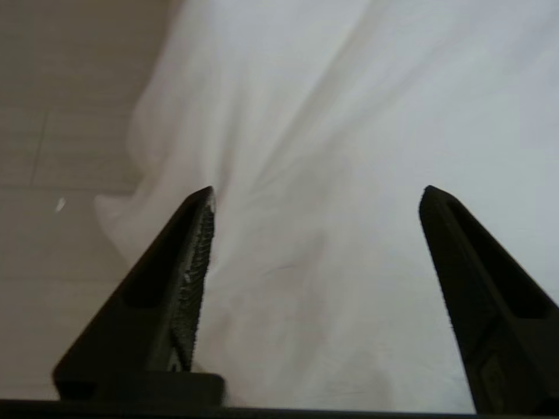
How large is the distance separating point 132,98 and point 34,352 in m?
0.59

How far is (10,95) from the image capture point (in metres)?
0.86

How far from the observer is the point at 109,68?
37.24 inches

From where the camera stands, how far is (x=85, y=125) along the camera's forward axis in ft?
2.88

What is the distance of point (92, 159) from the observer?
0.85m

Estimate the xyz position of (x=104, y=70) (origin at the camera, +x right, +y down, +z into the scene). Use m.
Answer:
(-0.432, -0.345, 0.941)

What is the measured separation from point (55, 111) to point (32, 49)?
0.19 meters

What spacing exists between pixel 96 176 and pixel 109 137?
0.10 metres

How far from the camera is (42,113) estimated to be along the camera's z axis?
867mm

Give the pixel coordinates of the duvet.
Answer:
(377, 146)

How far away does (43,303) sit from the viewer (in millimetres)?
732

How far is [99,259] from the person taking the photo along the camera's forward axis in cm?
78.0

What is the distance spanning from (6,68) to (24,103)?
0.349 ft

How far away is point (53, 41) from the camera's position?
0.94 metres

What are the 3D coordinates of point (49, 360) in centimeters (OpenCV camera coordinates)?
(-43.2, 28.4, 70.6)

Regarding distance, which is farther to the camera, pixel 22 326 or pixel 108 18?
pixel 108 18

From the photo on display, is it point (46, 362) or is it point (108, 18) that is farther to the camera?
point (108, 18)
